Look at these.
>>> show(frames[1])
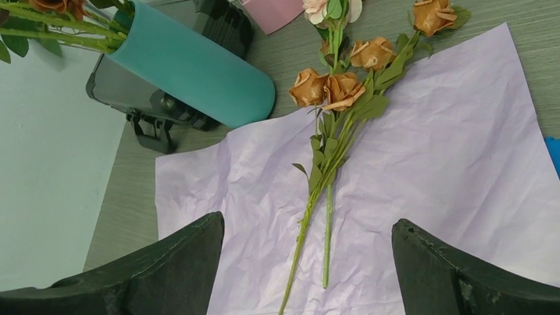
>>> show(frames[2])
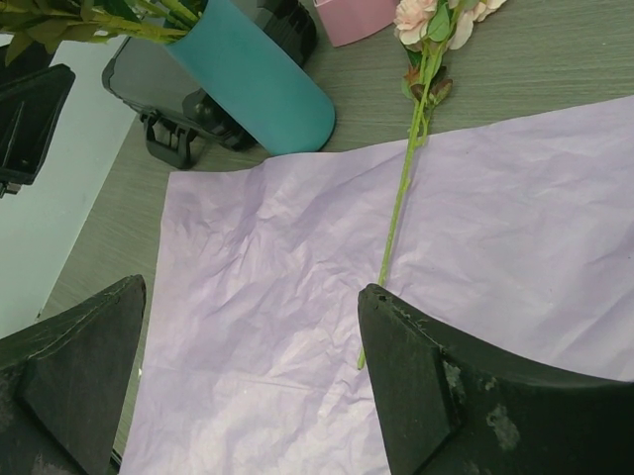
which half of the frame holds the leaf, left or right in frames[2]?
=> left
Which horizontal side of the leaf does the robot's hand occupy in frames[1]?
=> right
